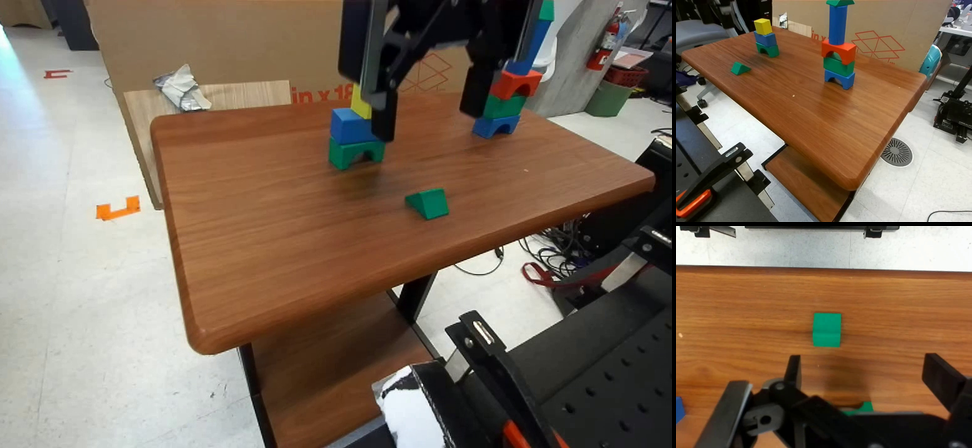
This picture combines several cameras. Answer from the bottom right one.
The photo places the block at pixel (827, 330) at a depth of 23.6 centimeters.
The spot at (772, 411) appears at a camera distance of 11.2 centimeters.
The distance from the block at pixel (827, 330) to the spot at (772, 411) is 13.4 centimeters.
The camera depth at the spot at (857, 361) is 25.6 centimeters.
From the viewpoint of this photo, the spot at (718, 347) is 26.8 centimeters away.
